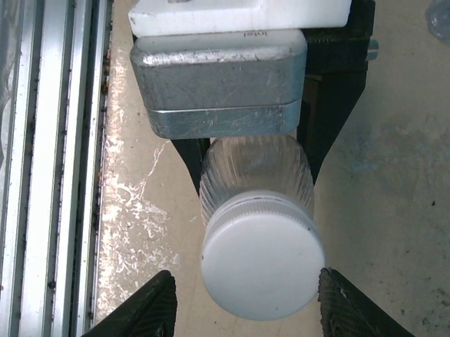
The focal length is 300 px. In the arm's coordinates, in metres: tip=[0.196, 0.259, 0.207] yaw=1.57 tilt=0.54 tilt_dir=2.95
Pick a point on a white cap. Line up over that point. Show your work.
White cap: at (261, 265)
Where the gripper would land: (246, 284)
Gap right in the picture ≈ 0.004 m
Gap up in the picture ≈ 0.008 m
Picture right, in the arm's axes = (cos(yaw), sin(yaw)) = (cos(1.57), sin(1.57)) = (0.001, 1.000)
Picture up, in the arm's axes = (-sin(yaw), cos(yaw)) = (-1.000, 0.001)
Move = gap right × picture right + gap up × picture up = 0.004 × (0.001, 1.000) + 0.008 × (-1.000, 0.001) = (-0.008, 0.004) m
New position = tip + move = (0.196, 0.259) + (-0.008, 0.004) = (0.188, 0.263) m
Distance to move = √((-0.008)² + 0.004²) = 0.009 m
Lined up already (within 0.02 m)? 0.009 < 0.02, so yes
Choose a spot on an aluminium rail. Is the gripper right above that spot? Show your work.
Aluminium rail: at (42, 184)
Where the gripper would land: (246, 284)
Gap right in the picture ≈ -0.175 m
Gap up in the picture ≈ 0.041 m
Picture right, in the arm's axes = (cos(yaw), sin(yaw)) = (cos(1.57), sin(1.57)) = (0.001, 1.000)
Picture up, in the arm's axes = (-sin(yaw), cos(yaw)) = (-1.000, 0.001)
Move = gap right × picture right + gap up × picture up = -0.175 × (0.001, 1.000) + 0.041 × (-1.000, 0.001) = (-0.041, -0.175) m
New position = tip + move = (0.196, 0.259) + (-0.041, -0.175) = (0.155, 0.084) m
Distance to move = √((-0.041)² + (-0.175)²) = 0.180 m
Lined up (within 0.02 m)? 0.180 ≥ 0.02, so no
